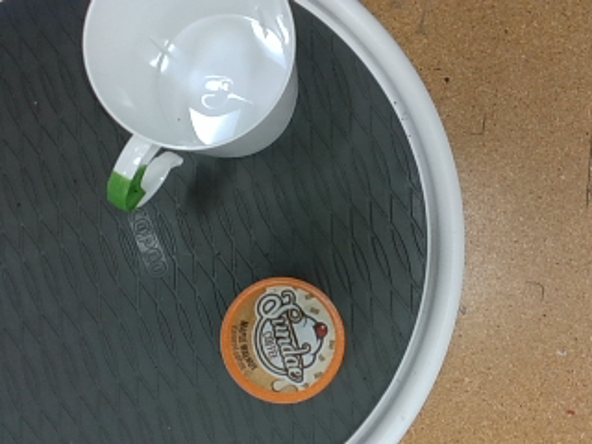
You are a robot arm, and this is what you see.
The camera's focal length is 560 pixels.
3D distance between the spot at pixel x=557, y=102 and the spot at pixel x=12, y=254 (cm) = 39.5
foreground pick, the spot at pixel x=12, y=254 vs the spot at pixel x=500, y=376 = spot at pixel x=12, y=254
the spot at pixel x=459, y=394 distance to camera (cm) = 44.7
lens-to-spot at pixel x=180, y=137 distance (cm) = 25.2
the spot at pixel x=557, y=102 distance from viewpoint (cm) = 44.6
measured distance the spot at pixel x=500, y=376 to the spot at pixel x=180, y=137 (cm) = 32.6
